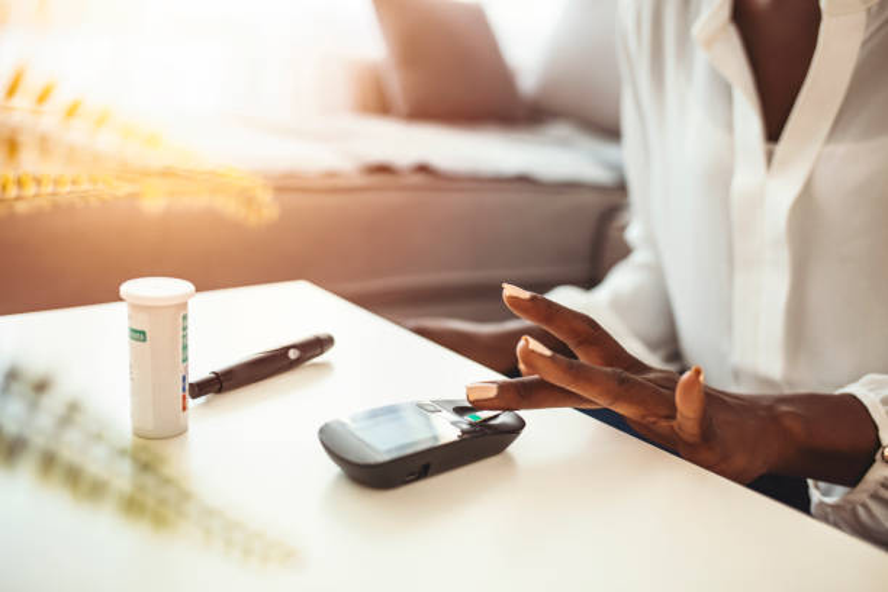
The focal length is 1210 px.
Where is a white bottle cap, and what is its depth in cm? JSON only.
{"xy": [157, 290], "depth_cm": 53.8}
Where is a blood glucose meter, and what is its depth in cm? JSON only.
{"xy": [415, 440], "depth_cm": 52.7}
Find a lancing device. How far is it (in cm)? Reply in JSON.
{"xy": [261, 366], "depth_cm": 62.4}
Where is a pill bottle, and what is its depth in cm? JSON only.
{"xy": [158, 354], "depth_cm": 53.9}
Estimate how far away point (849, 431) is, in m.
0.662
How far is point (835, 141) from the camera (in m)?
0.809
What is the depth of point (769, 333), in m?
0.855
